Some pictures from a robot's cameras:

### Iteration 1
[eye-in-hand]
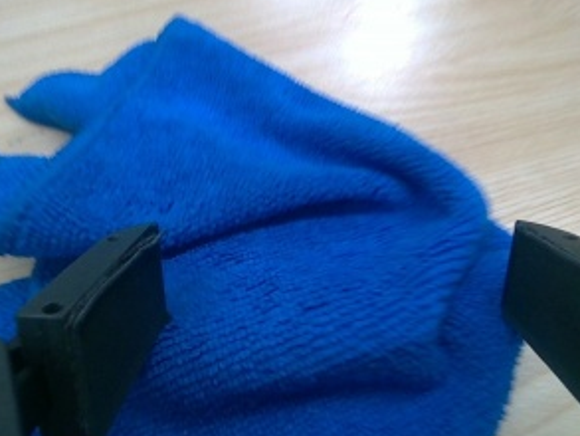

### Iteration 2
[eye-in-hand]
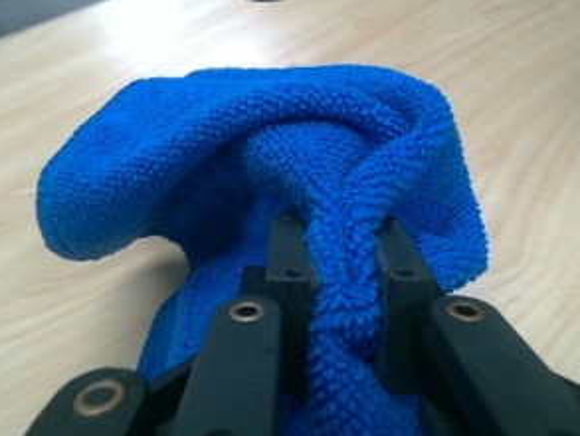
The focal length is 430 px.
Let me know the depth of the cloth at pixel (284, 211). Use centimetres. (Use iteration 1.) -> It's roughly 12.9 cm from the lens.
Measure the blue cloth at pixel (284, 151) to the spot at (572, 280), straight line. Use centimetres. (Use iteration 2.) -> Best guess: 14.9 cm.
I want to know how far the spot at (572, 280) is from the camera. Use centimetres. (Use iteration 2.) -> I'd estimate 18.3 cm.
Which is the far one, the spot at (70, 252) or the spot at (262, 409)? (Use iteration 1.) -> The spot at (70, 252) is farther.
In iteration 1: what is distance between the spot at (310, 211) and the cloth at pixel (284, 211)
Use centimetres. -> 0.8 cm or so.
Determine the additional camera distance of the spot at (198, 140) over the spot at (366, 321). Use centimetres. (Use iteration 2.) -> 3.2 cm behind.
